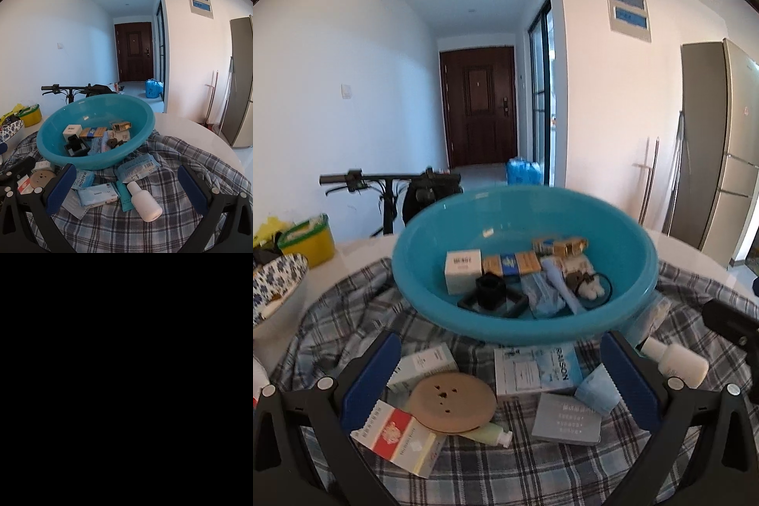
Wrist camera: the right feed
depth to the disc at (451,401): 7.3 in
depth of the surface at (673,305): 11.9 in
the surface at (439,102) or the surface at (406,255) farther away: The surface at (439,102)
